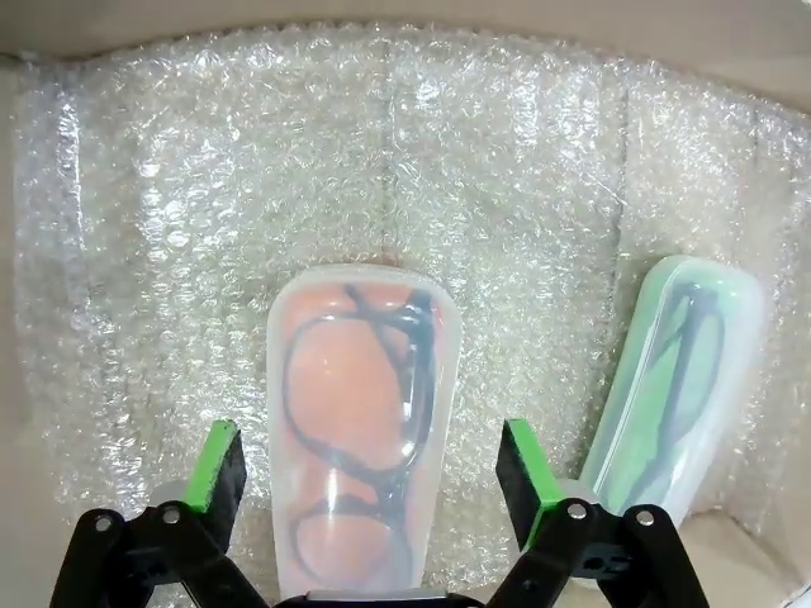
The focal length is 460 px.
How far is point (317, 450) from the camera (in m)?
0.169
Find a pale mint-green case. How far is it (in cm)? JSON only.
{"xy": [664, 393], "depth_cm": 15.3}
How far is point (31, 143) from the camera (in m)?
0.106
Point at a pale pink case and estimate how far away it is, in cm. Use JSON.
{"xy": [361, 407], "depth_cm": 16.6}
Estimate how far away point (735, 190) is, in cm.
16.3
